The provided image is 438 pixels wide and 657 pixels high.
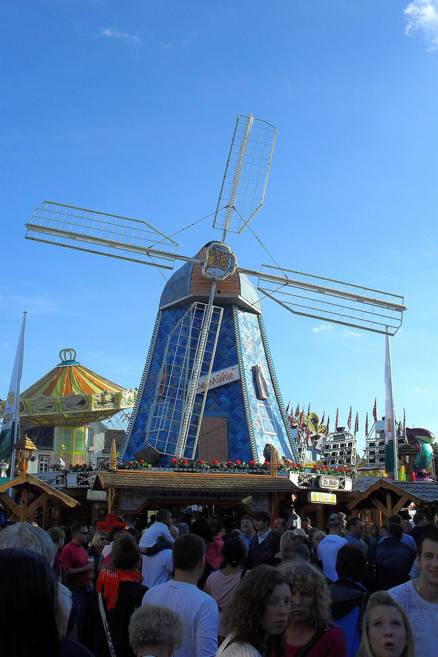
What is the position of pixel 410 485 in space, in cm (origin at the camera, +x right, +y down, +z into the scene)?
(431, 355, 1502)

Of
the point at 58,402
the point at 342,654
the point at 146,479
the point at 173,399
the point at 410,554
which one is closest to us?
the point at 342,654

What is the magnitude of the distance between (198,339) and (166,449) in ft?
12.8

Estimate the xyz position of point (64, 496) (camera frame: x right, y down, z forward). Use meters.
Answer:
(-3.53, 3.84, 15.26)

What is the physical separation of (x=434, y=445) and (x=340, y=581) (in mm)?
42491

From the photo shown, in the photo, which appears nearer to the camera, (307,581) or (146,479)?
(307,581)

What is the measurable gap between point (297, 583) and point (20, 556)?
1.90m

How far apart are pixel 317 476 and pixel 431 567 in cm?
1735

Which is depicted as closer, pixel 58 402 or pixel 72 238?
pixel 72 238

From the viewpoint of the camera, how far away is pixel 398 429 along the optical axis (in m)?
36.5

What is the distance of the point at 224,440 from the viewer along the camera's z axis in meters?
22.0

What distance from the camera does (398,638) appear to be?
3.12 metres

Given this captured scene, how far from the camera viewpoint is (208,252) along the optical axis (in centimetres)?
2319

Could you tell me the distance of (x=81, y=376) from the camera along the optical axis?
45281 millimetres

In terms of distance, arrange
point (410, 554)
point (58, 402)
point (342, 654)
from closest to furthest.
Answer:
point (342, 654) < point (410, 554) < point (58, 402)

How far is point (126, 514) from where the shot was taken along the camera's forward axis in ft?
64.2

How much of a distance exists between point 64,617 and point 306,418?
32137 mm

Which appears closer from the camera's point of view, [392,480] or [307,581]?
[307,581]

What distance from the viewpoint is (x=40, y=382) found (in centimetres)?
4547

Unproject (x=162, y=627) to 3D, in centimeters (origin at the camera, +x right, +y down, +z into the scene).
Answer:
(-26, 136, 303)

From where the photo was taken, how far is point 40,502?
15555 millimetres

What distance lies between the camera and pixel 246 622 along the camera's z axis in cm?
321

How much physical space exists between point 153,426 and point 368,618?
19191mm
